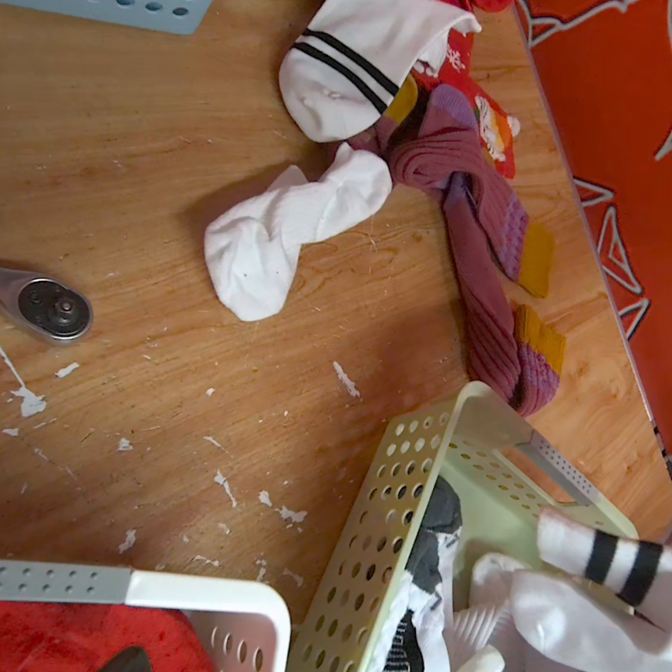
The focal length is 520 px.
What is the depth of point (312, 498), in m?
0.32
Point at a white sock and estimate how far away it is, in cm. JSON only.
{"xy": [376, 29], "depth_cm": 34.6}
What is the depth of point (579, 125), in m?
0.65
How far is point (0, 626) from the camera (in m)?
0.17
